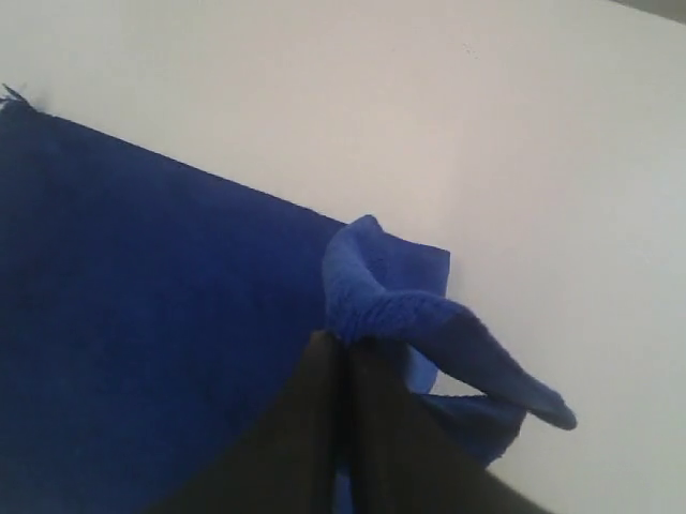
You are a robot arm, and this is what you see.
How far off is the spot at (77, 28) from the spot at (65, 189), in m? It's about 0.157 meters.
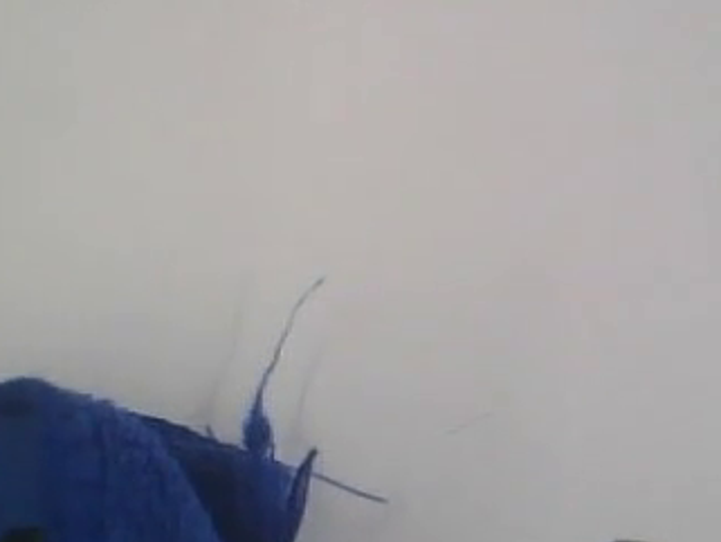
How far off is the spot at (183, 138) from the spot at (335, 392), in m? It's about 0.065 meters.
